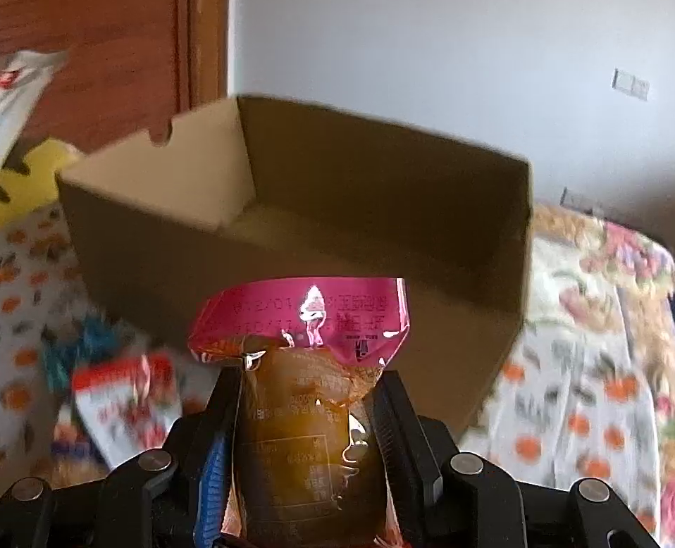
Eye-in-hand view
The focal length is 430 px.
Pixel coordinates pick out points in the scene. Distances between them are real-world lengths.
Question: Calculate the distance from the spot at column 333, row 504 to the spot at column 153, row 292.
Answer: 8.6 in

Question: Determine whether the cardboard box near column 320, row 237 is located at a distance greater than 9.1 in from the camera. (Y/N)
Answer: Y

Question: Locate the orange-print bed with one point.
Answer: column 595, row 399

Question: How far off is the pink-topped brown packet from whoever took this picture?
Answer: 3.5 in

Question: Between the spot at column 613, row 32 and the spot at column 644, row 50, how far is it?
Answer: 6.1 in

